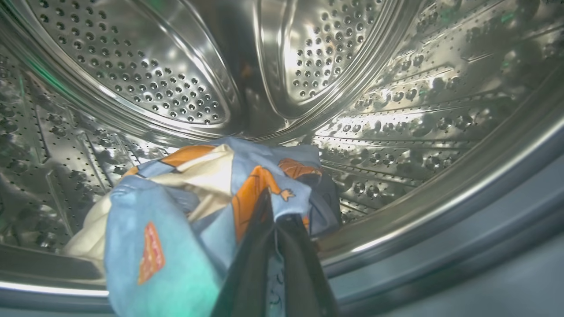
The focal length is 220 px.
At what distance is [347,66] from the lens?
29.4 centimetres

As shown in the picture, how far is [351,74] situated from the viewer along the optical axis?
294 millimetres

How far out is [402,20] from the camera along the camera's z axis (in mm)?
240

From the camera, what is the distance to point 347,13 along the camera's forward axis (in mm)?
263
